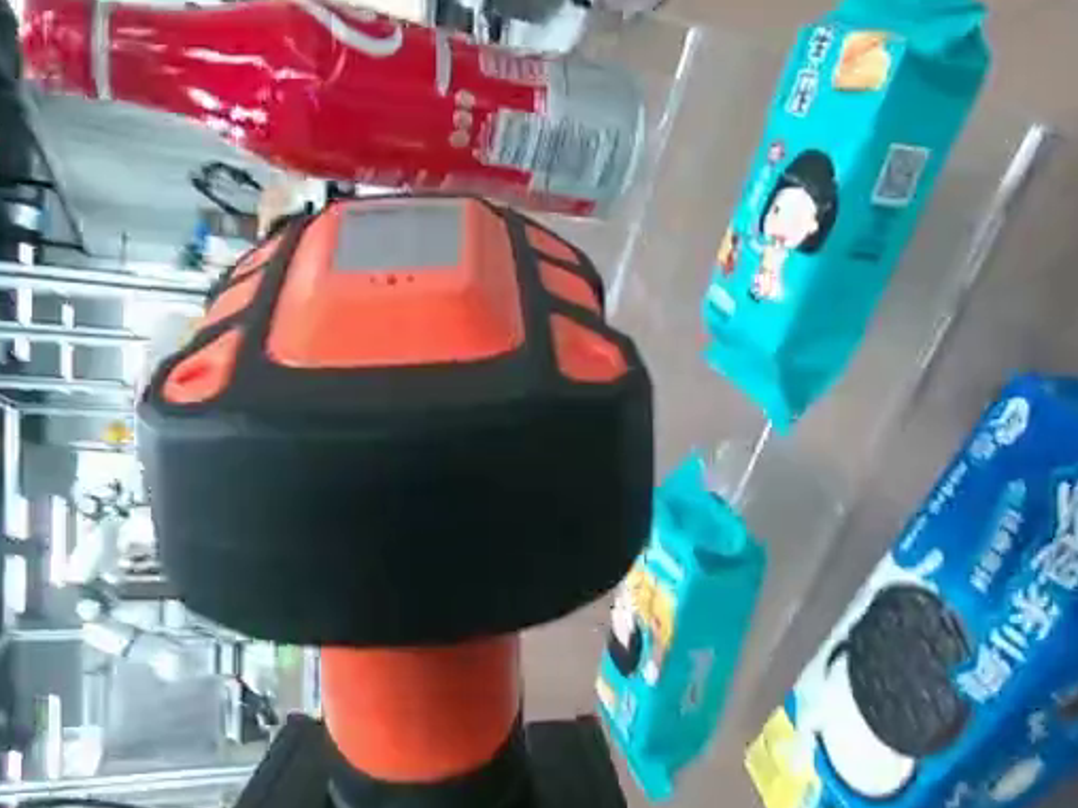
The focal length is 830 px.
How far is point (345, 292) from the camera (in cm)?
9.3
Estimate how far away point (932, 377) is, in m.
0.329
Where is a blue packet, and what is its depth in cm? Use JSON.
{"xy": [881, 81], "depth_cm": 20.8}
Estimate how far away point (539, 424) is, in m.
0.076
